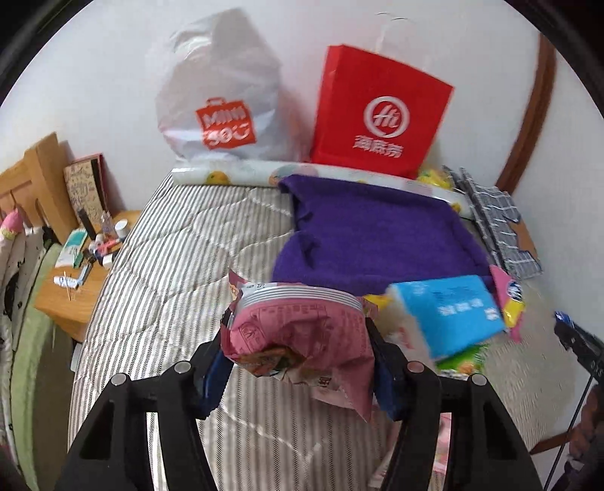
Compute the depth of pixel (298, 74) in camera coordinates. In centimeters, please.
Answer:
36.6 centimeters
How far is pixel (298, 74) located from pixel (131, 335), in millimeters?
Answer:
532 millimeters
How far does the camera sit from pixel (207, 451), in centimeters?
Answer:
13.6 centimeters
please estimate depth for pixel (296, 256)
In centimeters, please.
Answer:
24.3 centimeters
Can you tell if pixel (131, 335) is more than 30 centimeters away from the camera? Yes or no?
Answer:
no
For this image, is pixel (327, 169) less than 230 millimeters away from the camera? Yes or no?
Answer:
no
